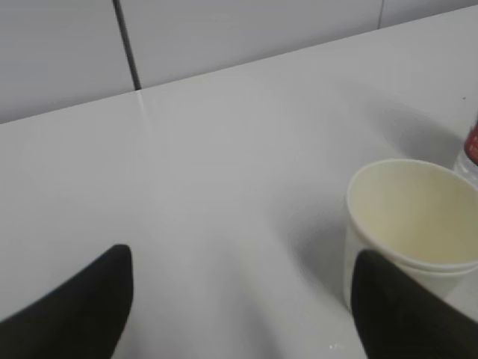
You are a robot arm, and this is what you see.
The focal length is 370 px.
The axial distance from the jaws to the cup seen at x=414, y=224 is nine centimetres.
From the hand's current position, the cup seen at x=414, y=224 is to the right.
